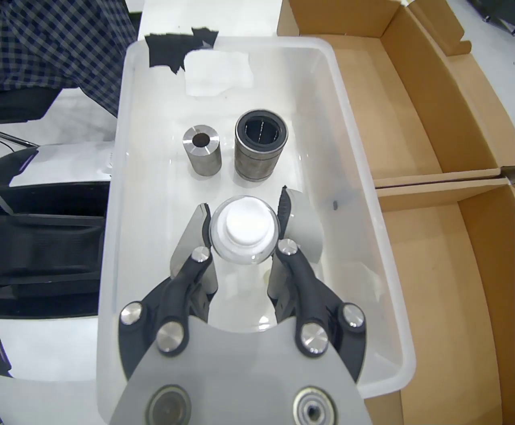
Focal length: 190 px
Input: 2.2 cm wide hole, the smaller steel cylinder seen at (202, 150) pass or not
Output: no
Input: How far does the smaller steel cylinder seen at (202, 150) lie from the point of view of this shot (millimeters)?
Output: 197 mm.
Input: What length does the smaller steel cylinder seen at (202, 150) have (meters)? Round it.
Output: About 0.06 m, I think.
